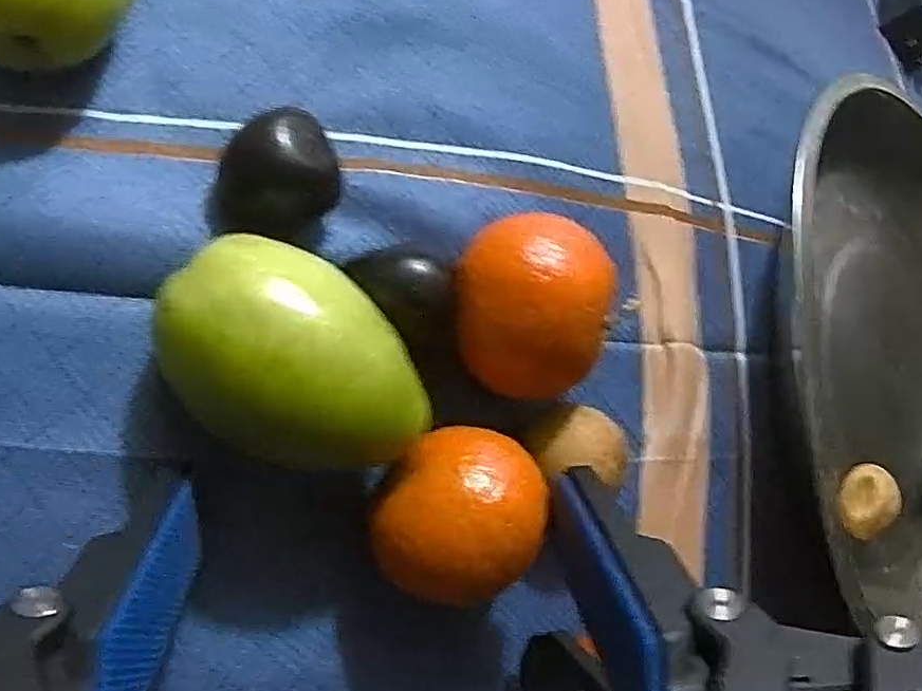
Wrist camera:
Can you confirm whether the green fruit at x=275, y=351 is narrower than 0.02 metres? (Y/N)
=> N
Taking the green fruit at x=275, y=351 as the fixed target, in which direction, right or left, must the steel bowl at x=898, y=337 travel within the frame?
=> left
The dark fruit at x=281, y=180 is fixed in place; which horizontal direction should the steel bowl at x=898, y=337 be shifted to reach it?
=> left
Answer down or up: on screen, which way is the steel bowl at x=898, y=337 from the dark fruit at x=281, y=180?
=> down
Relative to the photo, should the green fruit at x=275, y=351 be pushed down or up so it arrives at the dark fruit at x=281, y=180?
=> up
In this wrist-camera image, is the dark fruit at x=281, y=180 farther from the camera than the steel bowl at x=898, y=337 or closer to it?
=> closer
